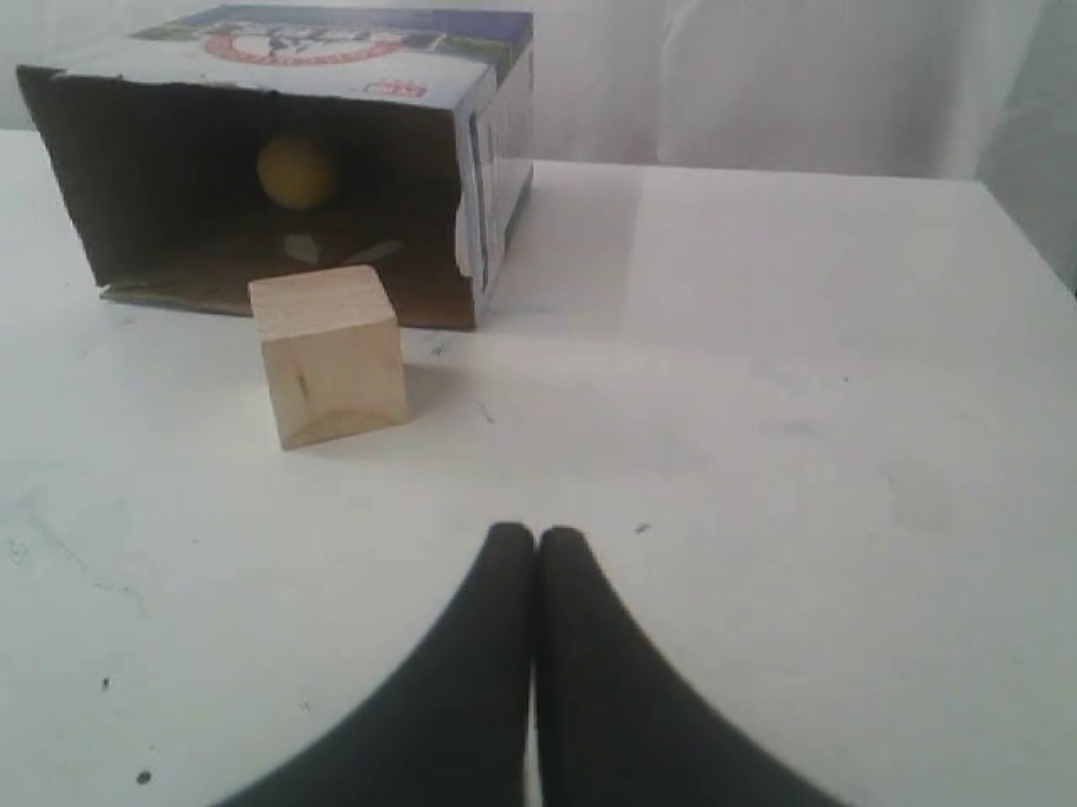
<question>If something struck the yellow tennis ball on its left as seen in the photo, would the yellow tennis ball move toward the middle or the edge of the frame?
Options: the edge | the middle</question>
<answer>the middle</answer>
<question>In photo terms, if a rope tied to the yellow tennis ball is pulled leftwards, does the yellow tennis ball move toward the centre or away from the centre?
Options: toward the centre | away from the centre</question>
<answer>away from the centre</answer>
